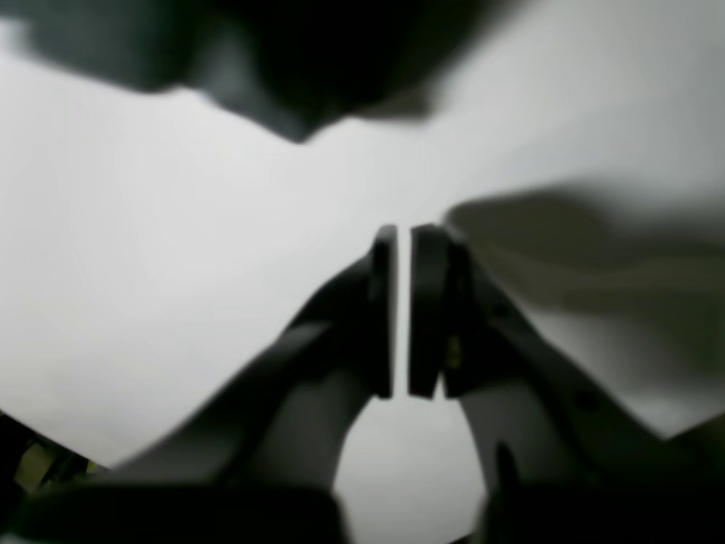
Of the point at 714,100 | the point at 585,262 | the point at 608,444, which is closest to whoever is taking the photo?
the point at 608,444

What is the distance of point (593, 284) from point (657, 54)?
0.06 m

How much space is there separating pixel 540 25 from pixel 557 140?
2.6 centimetres

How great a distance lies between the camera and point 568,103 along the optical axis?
0.298 ft

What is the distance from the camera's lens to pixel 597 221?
0.348 feet

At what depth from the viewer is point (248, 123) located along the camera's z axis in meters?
0.12

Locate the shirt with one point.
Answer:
[287,60]

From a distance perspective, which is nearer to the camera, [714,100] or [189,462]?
[189,462]

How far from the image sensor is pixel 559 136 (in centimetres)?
9.6

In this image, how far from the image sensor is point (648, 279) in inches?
4.37

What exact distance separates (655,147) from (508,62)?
0.04 meters

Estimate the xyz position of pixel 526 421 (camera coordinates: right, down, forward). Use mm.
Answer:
(27, 25, 65)

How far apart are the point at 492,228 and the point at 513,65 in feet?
0.14

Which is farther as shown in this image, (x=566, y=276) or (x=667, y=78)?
(x=566, y=276)

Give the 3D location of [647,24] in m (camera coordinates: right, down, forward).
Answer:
(0.059, -0.051, 0.078)

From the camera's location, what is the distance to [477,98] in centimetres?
9.6

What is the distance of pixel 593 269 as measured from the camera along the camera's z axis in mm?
115

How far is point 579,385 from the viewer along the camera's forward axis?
0.197 ft
